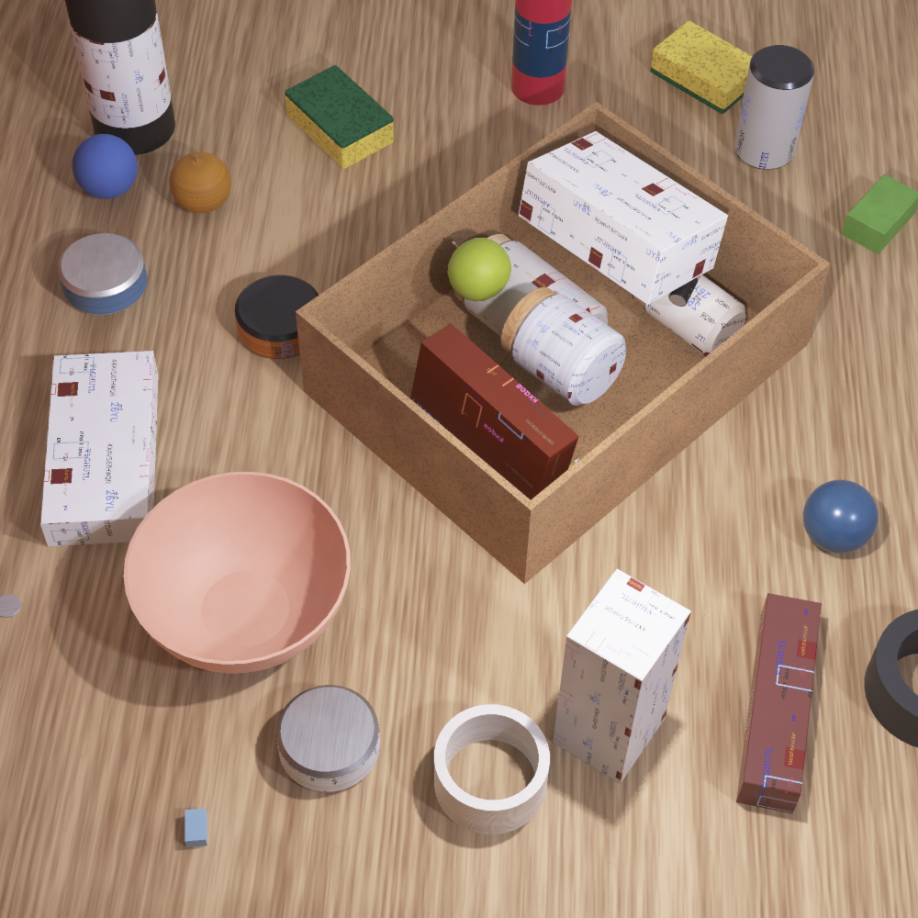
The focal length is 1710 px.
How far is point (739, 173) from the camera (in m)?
1.830
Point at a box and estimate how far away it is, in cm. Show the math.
Position in the image: (779, 704)
Endpoints: (767, 808), (794, 597)
Size in the image = sqrt((794 - 767)**2 + (808 - 597)**2) = 213 px
Real size ~ 18.7 cm
Depth = focal length * real size / size in the image = 1710 * 18.7 / 213 = 150.1 cm
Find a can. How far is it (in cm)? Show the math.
Position in the image: (272, 315)
Endpoints: (259, 354), (284, 275)
Size in the image = sqrt((284 - 259)**2 + (354 - 275)**2) = 83 px
Real size ~ 8.6 cm
Depth = focal length * real size / size in the image = 1710 * 8.6 / 83 = 177.2 cm
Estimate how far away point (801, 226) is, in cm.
178.6
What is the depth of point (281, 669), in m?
1.477
